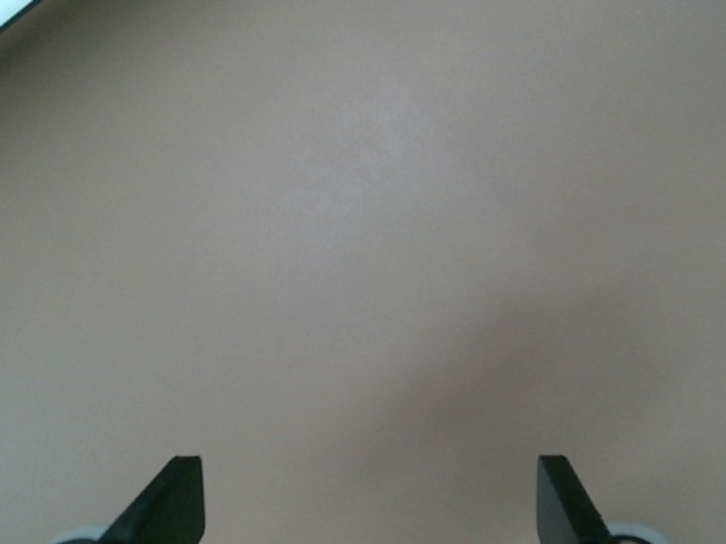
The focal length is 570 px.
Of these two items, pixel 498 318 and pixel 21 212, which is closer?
pixel 498 318

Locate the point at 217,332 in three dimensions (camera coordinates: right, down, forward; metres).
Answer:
(-0.140, 0.058, 0.564)

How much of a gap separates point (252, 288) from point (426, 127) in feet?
0.747

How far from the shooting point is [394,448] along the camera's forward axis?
0.555 metres

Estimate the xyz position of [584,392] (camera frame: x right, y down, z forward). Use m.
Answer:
(0.214, 0.116, 0.535)

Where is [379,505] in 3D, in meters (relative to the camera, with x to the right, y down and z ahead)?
(0.017, 0.227, 0.560)

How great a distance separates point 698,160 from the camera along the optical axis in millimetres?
511

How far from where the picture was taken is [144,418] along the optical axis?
576 mm

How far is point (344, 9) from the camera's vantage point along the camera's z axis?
21.00 inches

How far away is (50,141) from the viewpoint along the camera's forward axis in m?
0.567

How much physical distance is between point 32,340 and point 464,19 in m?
0.522

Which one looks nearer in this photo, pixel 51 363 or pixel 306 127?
pixel 306 127

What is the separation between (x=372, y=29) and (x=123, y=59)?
0.242 metres

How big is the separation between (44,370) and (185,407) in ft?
0.471

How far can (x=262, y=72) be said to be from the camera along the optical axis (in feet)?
1.785

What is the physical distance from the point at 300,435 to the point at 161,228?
241mm

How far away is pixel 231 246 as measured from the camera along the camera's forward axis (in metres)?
0.557

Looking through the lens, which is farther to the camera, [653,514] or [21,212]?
[21,212]

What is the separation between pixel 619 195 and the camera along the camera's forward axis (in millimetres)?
520

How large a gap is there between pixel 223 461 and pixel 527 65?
1.585ft

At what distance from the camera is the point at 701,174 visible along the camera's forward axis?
512mm
